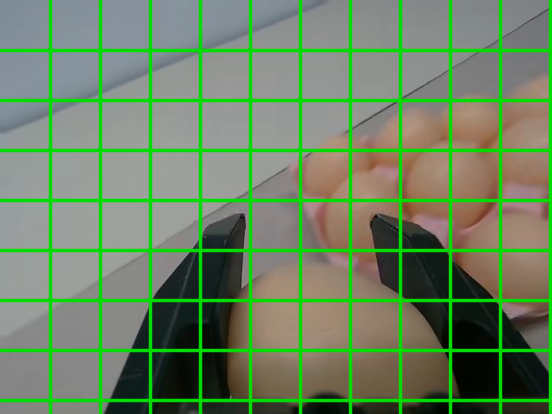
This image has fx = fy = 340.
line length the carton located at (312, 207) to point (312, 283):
110 mm
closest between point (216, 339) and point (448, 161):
point (216, 339)
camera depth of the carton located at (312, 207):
181 mm
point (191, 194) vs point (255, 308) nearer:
point (255, 308)
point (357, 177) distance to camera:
170 mm
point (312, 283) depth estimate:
73 mm
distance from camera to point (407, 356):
62 mm
